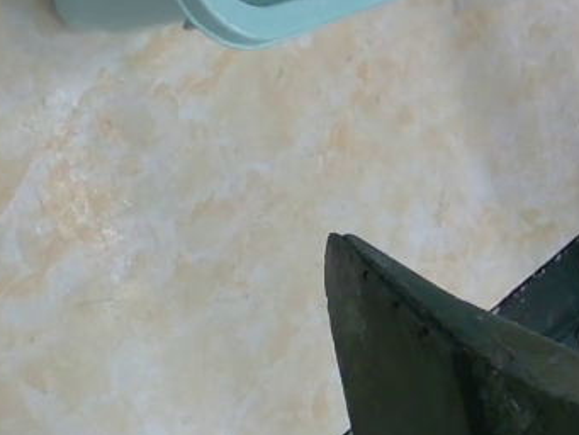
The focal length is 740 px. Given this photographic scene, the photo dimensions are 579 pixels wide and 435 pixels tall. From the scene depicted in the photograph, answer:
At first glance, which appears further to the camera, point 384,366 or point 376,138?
point 376,138

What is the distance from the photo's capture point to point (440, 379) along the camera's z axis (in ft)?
0.329

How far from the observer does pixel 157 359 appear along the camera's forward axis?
396 millimetres

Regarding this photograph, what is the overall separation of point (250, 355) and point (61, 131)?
17.6cm

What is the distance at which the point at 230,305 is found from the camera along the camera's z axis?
0.428 metres

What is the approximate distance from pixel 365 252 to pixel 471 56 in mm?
468

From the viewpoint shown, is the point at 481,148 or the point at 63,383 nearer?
the point at 63,383

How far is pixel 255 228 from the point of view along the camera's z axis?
0.439 meters

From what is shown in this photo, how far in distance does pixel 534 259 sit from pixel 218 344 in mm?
311

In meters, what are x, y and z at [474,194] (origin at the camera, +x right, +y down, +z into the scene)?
(0.131, -0.018, 0.577)

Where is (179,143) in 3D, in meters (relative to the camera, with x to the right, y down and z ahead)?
(-0.061, -0.041, 0.399)

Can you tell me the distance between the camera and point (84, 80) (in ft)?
1.172

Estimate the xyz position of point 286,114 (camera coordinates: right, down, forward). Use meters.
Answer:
(-0.004, -0.062, 0.450)

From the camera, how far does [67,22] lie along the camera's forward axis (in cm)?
34.7

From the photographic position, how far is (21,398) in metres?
0.344

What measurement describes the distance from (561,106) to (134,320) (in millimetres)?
427

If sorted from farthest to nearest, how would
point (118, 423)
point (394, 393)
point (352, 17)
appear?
1. point (352, 17)
2. point (118, 423)
3. point (394, 393)

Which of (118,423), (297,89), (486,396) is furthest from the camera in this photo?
(297,89)

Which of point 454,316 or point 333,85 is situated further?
point 333,85

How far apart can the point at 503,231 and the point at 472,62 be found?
131 mm

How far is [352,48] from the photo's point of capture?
1.593ft

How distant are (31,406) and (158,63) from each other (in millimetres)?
188

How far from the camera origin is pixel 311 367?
47.4cm
